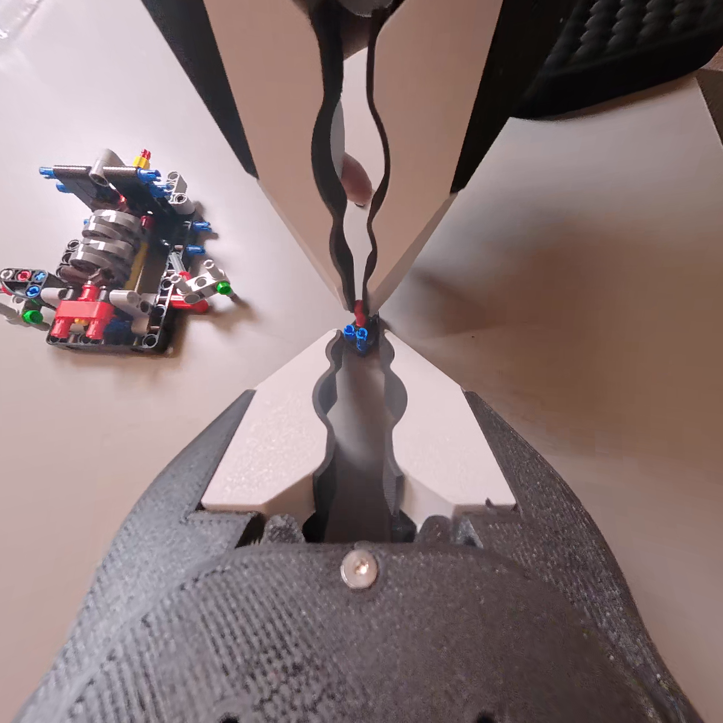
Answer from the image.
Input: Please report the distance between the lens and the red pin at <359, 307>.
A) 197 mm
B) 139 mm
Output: B) 139 mm
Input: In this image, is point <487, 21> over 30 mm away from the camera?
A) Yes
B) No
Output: A) Yes
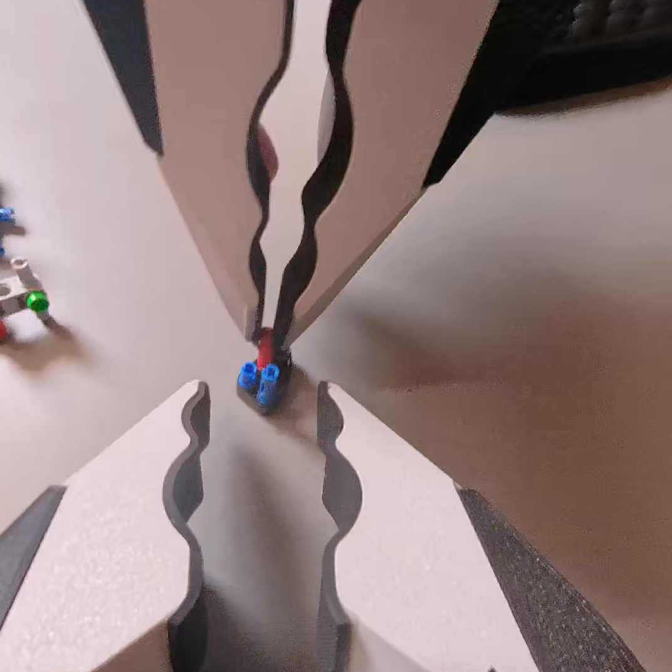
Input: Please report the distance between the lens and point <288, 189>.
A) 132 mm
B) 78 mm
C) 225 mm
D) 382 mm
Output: C) 225 mm
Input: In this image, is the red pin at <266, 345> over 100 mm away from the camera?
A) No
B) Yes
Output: B) Yes
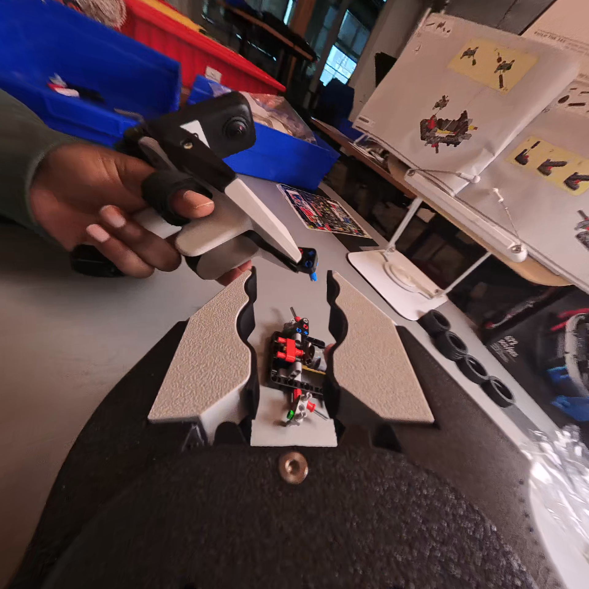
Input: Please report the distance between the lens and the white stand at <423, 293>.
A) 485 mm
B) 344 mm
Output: A) 485 mm
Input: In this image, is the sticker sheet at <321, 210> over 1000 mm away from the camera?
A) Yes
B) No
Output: B) No
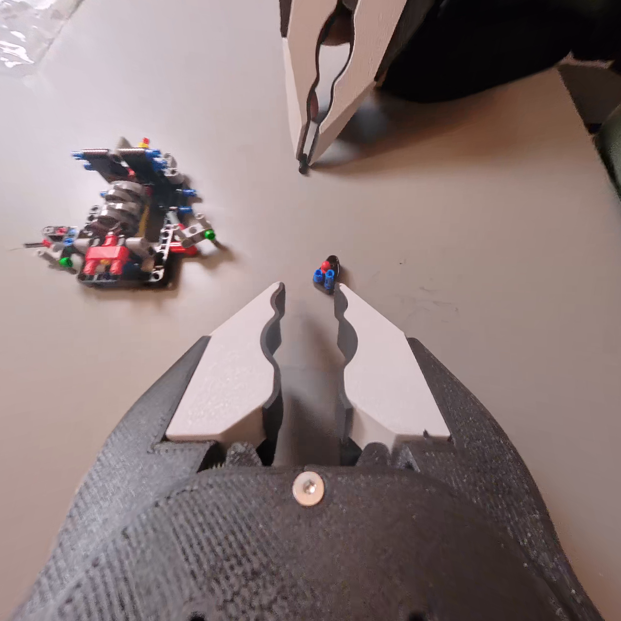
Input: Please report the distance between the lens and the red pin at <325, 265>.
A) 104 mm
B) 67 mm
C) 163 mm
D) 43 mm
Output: C) 163 mm
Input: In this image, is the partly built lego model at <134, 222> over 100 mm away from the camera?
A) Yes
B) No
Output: A) Yes
